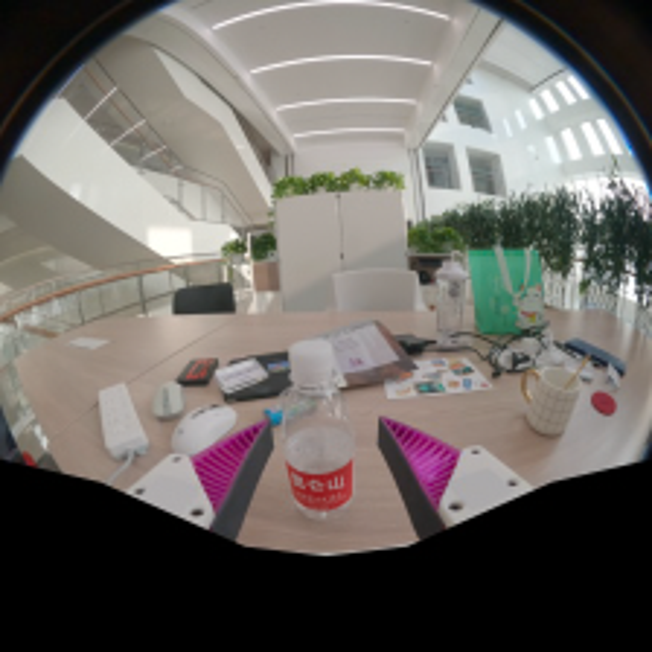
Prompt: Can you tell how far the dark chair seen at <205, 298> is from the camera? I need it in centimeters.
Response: 148 cm

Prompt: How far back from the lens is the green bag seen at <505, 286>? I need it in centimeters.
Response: 58 cm

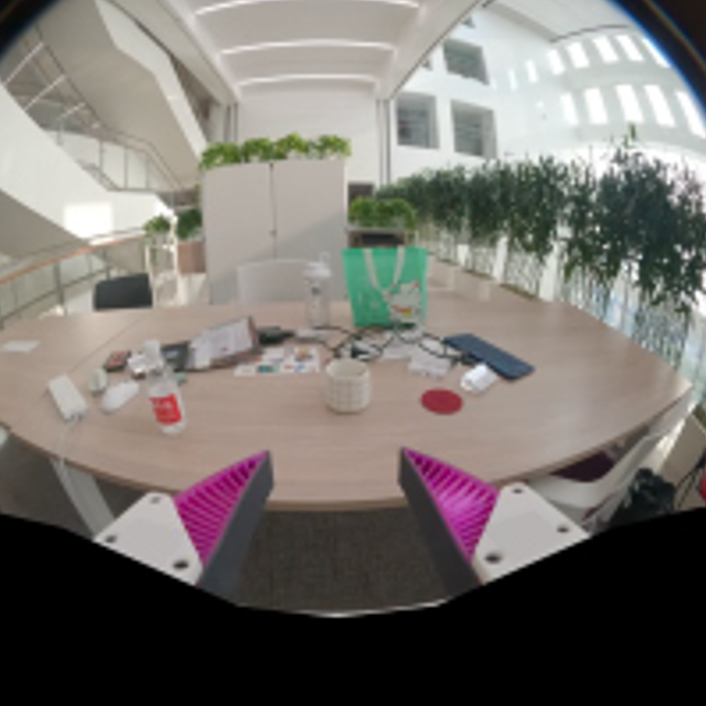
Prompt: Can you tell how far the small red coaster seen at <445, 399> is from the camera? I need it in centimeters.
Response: 61 cm

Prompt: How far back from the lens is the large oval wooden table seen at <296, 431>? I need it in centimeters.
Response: 53 cm

